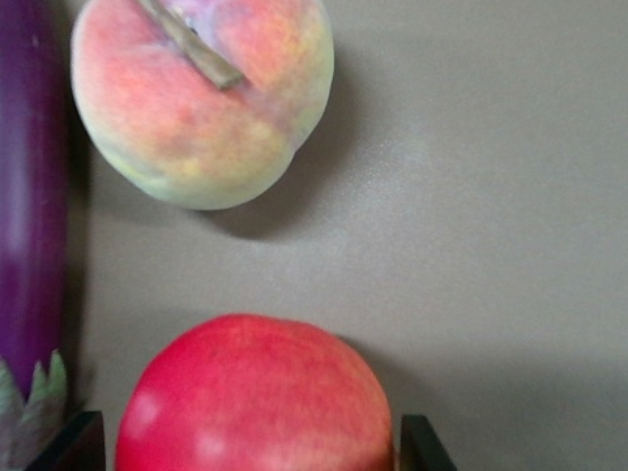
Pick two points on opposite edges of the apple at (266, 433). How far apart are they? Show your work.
Physical span ≈ 7.0 cm
Endpoints: (119, 433), (392, 433)
Span in pixels = 392 - 119 = 273 px
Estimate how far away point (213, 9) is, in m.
0.133
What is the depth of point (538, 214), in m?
0.174
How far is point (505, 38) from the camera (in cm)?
18.1
